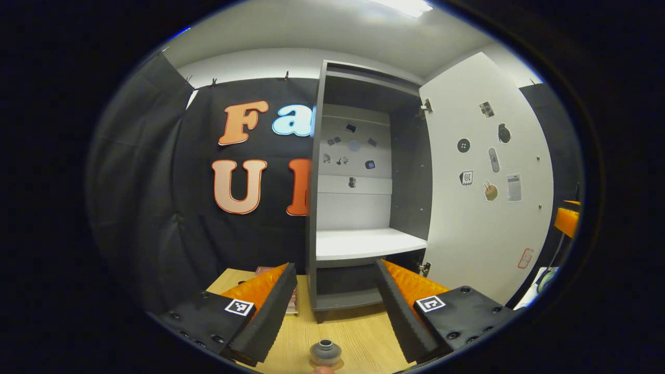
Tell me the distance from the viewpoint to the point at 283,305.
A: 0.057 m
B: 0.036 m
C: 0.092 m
C
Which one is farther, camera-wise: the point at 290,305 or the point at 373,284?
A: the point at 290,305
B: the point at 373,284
B
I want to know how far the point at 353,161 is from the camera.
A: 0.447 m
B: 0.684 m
B
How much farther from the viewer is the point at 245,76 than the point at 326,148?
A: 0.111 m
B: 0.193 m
A
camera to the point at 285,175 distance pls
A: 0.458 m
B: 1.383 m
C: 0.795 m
C
